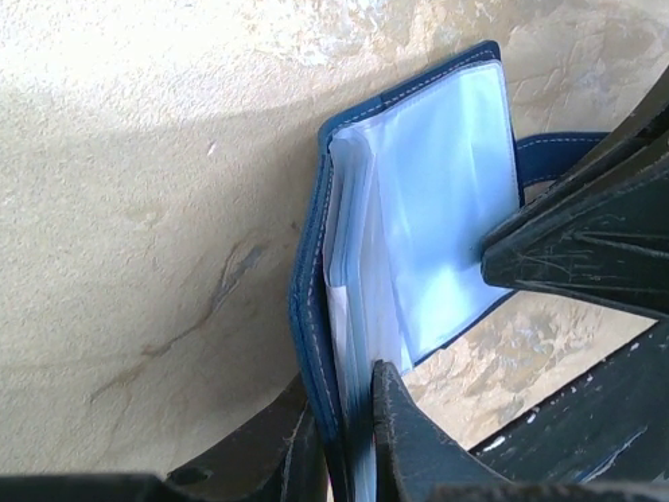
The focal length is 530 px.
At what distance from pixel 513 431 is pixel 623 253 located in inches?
4.54

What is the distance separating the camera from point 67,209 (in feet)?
0.45

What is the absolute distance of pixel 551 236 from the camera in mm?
173

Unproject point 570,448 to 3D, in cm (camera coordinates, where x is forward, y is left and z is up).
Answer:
(27.0, -12.9, -10.8)

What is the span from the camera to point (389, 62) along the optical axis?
6.82 inches

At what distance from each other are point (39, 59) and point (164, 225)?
4.7 centimetres

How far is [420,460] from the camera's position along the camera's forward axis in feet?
0.25

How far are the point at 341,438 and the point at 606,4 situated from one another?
0.22 meters

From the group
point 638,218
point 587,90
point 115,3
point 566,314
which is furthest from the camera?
point 566,314

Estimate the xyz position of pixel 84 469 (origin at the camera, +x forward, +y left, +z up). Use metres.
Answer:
(0.148, 0.070, -0.061)

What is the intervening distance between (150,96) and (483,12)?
12.0cm

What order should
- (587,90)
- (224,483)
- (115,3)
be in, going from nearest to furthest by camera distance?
(224,483) → (115,3) → (587,90)

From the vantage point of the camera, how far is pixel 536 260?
17.8cm

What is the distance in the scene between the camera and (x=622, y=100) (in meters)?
0.24

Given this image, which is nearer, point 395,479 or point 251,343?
point 395,479

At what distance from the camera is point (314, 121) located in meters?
0.16

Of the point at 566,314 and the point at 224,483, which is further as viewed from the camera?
the point at 566,314

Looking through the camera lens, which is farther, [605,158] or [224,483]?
[605,158]

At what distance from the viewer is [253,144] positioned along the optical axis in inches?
6.14

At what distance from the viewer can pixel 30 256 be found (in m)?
0.13

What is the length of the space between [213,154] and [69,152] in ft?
0.12

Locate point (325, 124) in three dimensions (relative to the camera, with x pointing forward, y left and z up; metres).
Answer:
(0.160, 0.003, 0.038)

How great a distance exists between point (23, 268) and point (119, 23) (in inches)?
2.51
